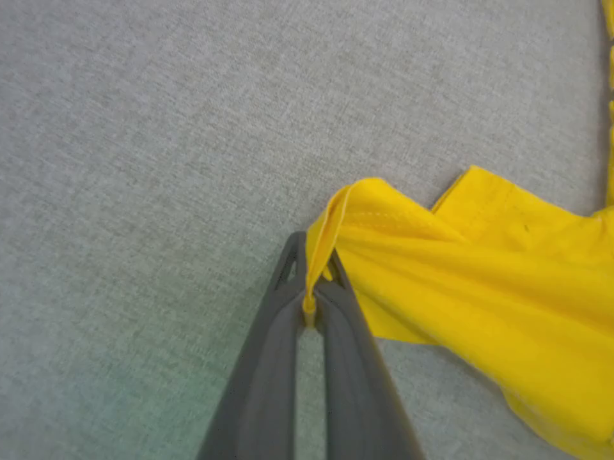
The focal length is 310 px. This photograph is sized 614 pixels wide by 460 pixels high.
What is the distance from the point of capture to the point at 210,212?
106mm

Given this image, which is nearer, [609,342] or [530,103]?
[609,342]

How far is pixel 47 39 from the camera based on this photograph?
10.7 centimetres

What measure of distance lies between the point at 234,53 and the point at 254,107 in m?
0.03

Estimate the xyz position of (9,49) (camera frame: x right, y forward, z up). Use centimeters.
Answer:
(-11.0, 10.4, 6.7)

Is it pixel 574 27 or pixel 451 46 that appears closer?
pixel 451 46

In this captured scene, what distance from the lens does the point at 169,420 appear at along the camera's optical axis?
0.10 m

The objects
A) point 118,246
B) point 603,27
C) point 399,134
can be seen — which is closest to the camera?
point 118,246

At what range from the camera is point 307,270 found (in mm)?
85

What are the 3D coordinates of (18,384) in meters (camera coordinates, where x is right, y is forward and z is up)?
(-0.087, 0.090, -0.047)

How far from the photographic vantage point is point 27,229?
9.5cm

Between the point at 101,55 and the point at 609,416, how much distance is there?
223 mm

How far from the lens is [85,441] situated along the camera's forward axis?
9.1 cm

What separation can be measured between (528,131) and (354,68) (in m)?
0.08

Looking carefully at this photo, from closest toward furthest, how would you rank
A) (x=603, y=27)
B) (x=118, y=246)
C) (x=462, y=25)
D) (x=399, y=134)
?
(x=118, y=246) → (x=399, y=134) → (x=462, y=25) → (x=603, y=27)

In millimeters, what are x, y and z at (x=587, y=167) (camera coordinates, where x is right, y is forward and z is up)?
(129, 141, 29)

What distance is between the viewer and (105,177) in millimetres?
102

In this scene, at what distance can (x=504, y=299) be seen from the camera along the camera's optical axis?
0.370 feet

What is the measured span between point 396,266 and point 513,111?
0.10 metres

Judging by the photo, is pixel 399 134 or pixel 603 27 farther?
pixel 603 27

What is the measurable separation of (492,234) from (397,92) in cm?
6.8

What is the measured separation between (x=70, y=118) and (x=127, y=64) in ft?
0.09

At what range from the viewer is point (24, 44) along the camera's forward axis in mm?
105
